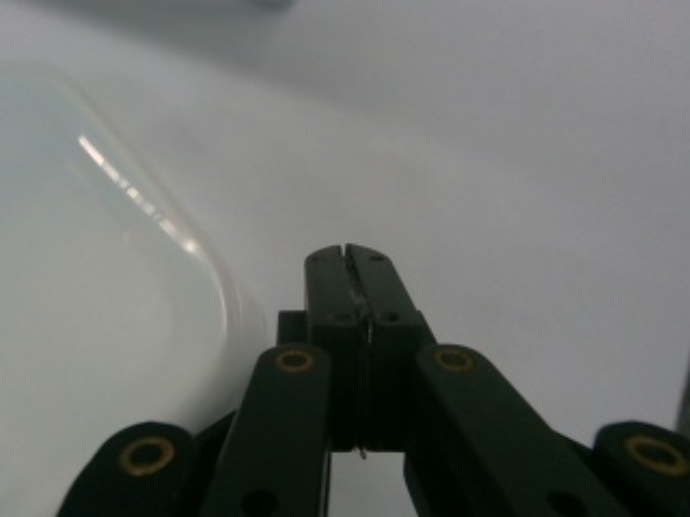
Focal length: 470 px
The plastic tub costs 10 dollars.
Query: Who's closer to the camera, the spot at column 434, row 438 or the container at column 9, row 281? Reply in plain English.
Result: The spot at column 434, row 438, it seems.
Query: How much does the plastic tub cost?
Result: The plastic tub costs 10 dollars.
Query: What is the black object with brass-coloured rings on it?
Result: a robot gripper
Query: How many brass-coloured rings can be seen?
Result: four
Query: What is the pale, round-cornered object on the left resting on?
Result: It is resting on a white surface.
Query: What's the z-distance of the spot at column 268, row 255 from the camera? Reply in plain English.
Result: 7.3 inches.
